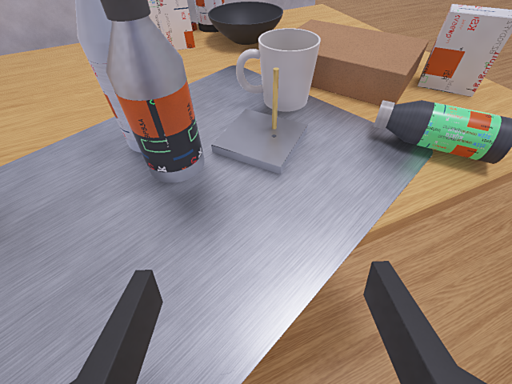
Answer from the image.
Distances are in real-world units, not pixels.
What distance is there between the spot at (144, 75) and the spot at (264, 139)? About 14 cm
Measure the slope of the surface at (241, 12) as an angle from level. About 53°
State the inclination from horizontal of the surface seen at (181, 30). About 90°
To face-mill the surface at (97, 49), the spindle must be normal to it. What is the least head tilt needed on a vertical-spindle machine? About 90°
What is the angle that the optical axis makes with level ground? About 48°
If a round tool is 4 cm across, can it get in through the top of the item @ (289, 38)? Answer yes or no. Yes
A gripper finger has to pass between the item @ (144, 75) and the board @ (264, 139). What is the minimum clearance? About 1 cm
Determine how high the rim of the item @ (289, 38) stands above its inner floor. About 7 cm
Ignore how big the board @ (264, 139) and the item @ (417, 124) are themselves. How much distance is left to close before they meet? About 7 cm
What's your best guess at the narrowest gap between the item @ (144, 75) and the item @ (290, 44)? About 10 cm
